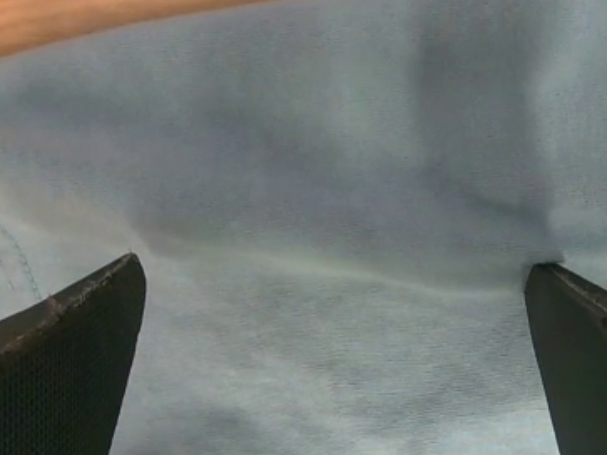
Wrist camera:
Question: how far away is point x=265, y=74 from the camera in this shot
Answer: Point x=265, y=74 appears at a camera distance of 6 in.

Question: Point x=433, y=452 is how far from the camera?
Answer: The distance from the camera to point x=433, y=452 comes out to 7 in.

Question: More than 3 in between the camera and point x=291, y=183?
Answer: yes

